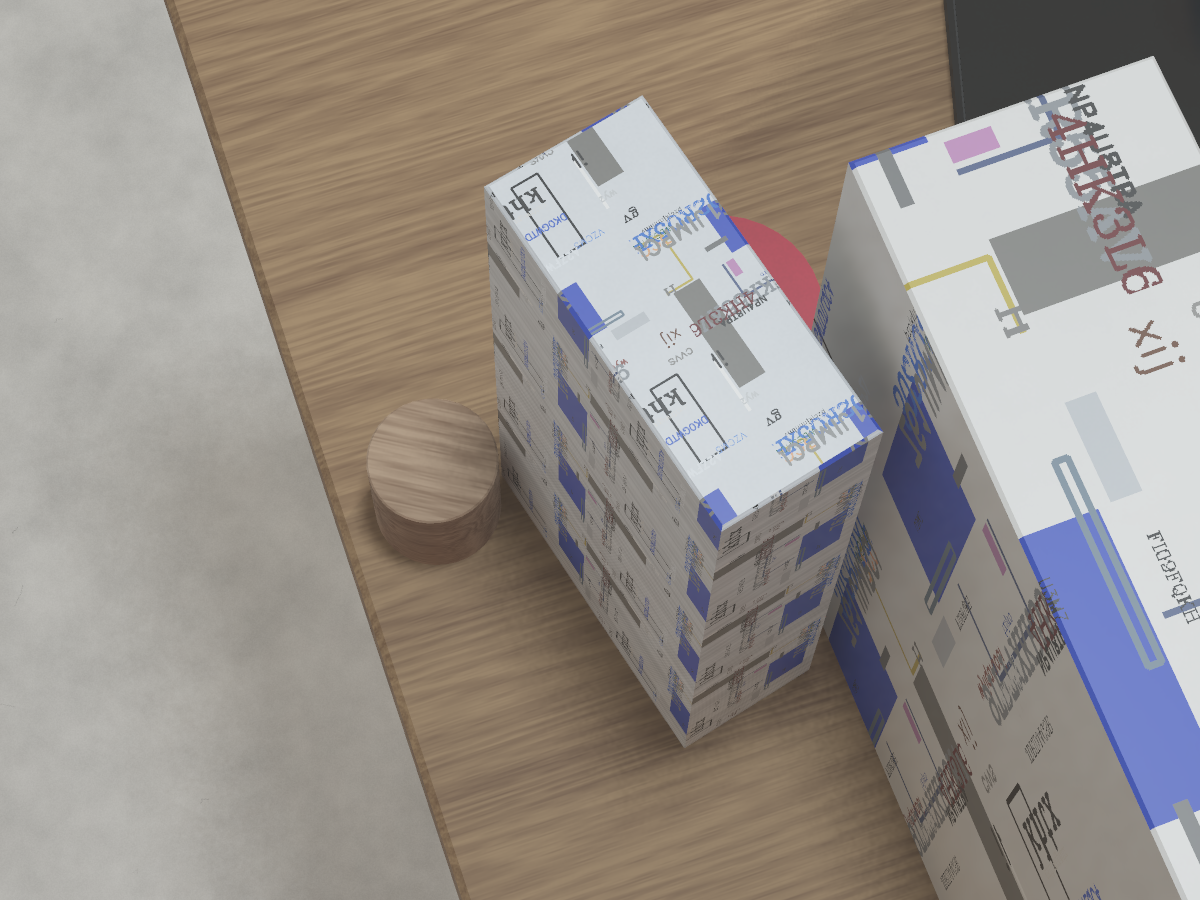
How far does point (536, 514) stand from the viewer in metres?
0.727

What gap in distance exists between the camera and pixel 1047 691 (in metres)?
0.537

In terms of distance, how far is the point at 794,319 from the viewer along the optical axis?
56.4 centimetres

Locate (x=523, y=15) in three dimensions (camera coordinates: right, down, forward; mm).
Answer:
(-21, -118, 786)

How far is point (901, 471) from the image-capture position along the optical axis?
58.9 cm

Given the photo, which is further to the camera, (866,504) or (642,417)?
(866,504)

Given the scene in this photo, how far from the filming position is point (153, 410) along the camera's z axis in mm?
1644

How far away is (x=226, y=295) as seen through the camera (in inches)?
65.64

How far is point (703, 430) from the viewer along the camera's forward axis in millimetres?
557

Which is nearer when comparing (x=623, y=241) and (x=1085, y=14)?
(x=623, y=241)

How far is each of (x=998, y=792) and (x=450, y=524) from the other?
16.5cm

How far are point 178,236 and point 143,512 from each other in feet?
0.555

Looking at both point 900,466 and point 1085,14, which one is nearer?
point 900,466

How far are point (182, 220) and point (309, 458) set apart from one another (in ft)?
0.546

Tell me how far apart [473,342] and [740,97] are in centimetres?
10.1

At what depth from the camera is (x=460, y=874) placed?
2.326 feet

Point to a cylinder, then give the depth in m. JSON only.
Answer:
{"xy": [434, 481], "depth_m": 0.704}

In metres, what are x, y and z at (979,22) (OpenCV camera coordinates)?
(0.102, -0.115, 0.778)
